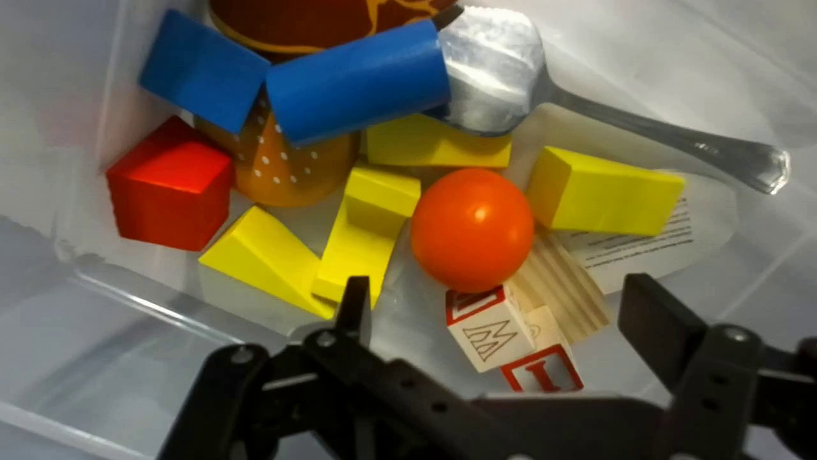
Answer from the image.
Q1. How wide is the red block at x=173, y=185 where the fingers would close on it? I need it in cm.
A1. Close to 4.4 centimetres.

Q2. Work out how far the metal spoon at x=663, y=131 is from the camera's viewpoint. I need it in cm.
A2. I'd estimate 19.5 centimetres.

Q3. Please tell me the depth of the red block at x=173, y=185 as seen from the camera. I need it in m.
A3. It's about 0.169 metres away.

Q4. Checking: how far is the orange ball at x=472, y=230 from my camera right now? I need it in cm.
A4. 18.0 centimetres from the camera.

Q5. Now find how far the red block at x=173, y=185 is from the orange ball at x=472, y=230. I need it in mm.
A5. It comes to 111 millimetres.

